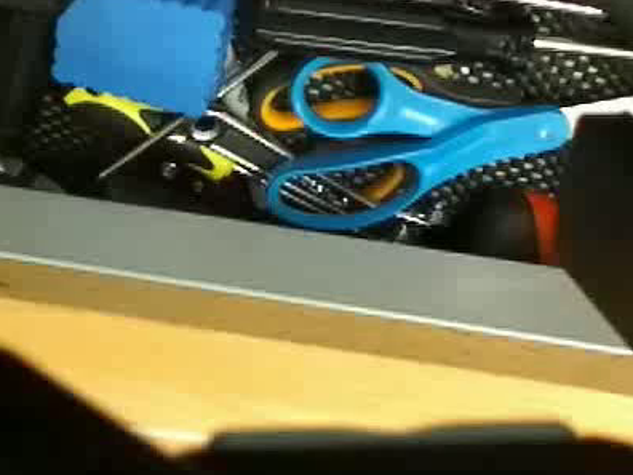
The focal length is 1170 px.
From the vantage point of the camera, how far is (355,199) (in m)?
0.526

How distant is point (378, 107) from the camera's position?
19.49 inches

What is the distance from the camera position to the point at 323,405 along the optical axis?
1.613ft

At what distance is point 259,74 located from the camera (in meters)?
0.496

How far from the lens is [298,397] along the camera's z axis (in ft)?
1.602

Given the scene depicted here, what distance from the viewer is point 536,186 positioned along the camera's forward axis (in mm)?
542

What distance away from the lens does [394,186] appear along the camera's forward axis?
20.61 inches
